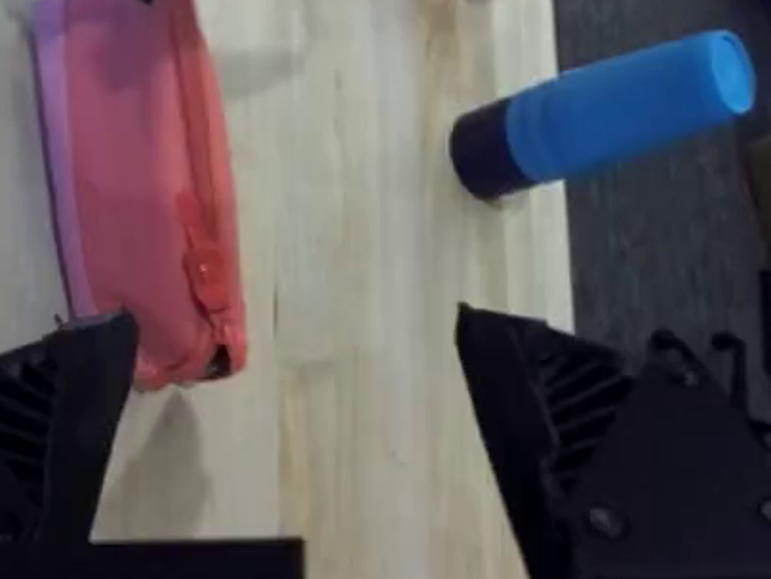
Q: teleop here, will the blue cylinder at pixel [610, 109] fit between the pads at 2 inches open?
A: No.
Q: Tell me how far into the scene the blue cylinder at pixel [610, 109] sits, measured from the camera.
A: 17.9 inches.
